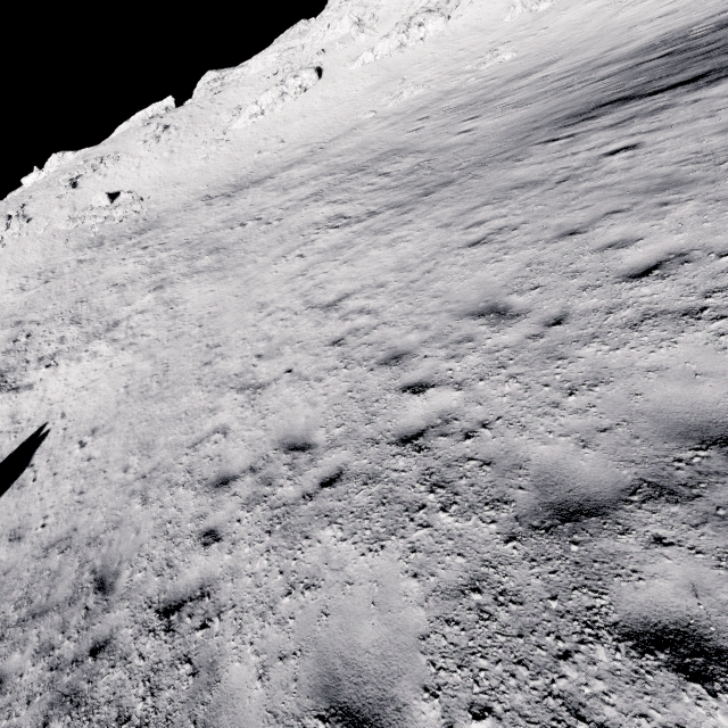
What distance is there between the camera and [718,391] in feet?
12.0

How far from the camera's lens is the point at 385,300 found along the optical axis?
30.0 feet

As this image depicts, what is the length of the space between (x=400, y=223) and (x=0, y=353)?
27.0 meters

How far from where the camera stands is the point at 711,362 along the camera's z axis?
12.9 ft

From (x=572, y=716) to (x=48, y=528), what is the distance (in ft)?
39.7

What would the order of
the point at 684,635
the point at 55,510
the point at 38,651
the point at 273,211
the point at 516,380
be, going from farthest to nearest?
the point at 273,211
the point at 55,510
the point at 38,651
the point at 516,380
the point at 684,635

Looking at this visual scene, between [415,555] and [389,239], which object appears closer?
[415,555]

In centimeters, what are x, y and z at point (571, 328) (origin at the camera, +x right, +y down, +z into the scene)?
(303, -52, 531)

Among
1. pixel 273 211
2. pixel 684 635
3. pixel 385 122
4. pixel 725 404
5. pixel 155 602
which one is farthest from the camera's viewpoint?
pixel 385 122

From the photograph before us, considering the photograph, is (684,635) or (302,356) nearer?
(684,635)

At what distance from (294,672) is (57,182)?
6551 centimetres

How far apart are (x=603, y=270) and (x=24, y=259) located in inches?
2095

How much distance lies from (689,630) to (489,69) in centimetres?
3864

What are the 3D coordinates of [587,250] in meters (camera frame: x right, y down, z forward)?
(3.98, -2.02, 6.49)

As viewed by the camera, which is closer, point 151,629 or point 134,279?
point 151,629

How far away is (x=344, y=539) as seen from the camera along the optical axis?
452cm

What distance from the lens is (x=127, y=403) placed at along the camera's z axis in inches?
516

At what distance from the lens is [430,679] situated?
119 inches

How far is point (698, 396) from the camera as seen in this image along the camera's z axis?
12.2 ft

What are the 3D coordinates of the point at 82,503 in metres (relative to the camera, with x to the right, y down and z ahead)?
(-7.41, 3.67, 9.58)

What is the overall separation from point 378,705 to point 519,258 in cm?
733

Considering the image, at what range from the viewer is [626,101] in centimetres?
1207

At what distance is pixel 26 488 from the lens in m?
12.0
